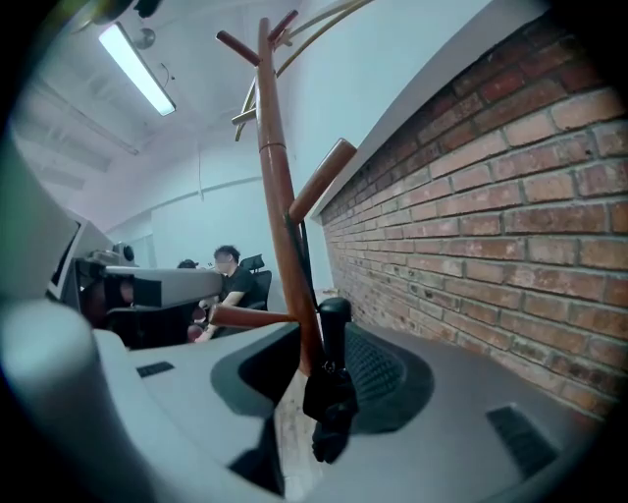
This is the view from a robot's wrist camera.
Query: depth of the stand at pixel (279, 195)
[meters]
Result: I'd say 0.14 m.
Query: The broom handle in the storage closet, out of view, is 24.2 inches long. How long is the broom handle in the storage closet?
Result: 24.2 inches.
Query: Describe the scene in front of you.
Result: I see an indoor room that looks like an office, with a wooden coat rack standing in the middle of my view and a dark object hanging from it. A brick wall runs along the right side, and a person in a dark top sits in the background on the left.
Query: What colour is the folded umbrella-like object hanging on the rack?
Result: It is black.
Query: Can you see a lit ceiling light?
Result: Yes, a long bright light is on the ceiling.
